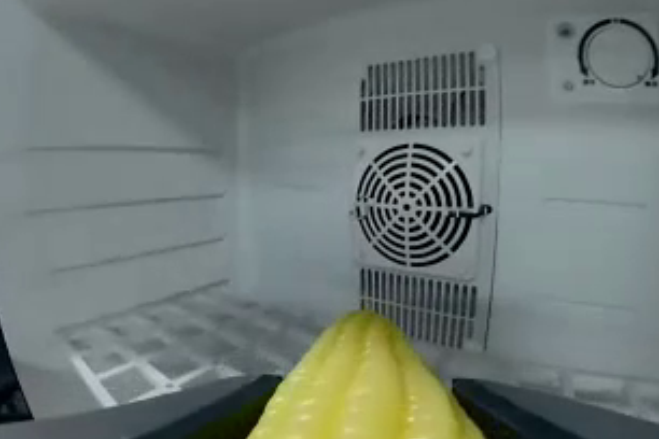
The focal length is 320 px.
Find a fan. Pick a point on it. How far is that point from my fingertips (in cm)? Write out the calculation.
Where the fingertips would meet: at (344, 378), depth ≈ 10.7 cm
Fan: at (416, 203), depth ≈ 19.8 cm
Ahead = object depth − fingertip depth = 19.8 − 10.7 = 9.1 cm
Right of the fingertips ≈ 3.9 cm
Down from the fingertips ≈ -6.7 cm
Total distance = √(ahead² + right² + down²) = √(9.1² + 3.9² + (-6.7)²) = 12.0 cm
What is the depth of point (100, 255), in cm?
18.8
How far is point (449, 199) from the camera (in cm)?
19.0
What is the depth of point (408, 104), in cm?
20.2
